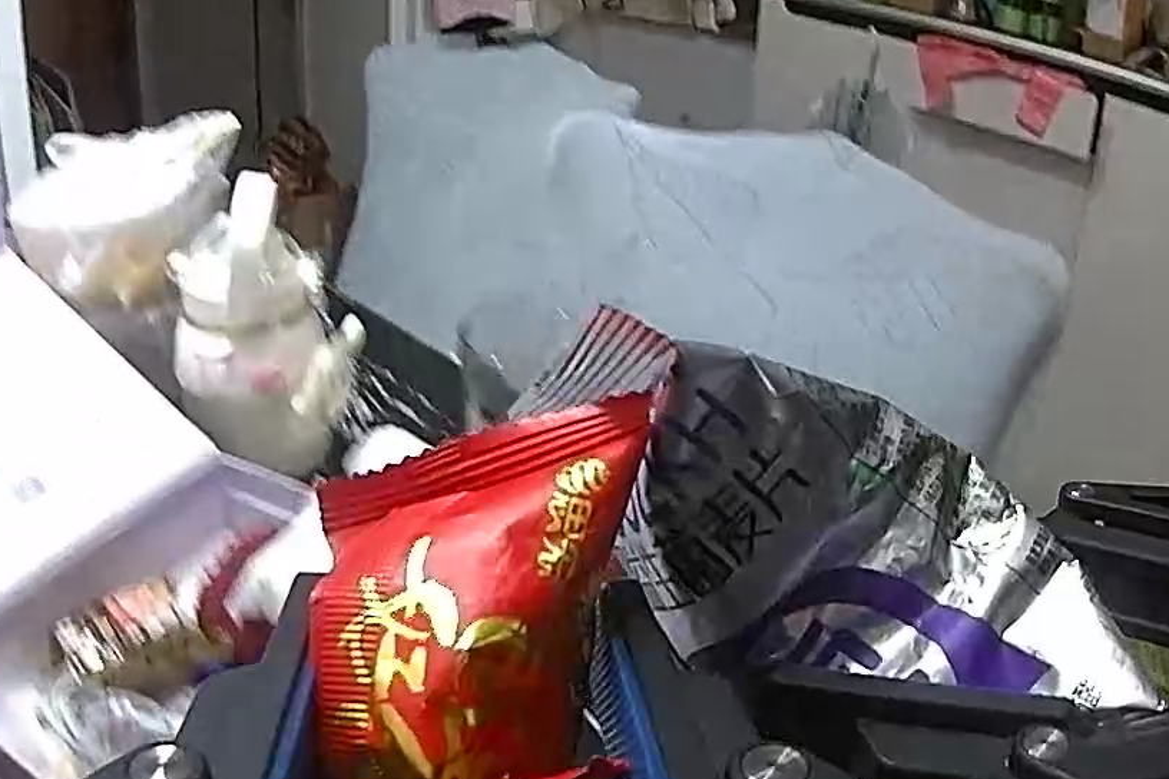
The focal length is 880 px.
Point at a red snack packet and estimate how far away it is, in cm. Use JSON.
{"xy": [449, 659], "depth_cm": 9.0}
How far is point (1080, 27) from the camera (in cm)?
121.9
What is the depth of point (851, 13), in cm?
156.6
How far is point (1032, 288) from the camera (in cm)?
48.6
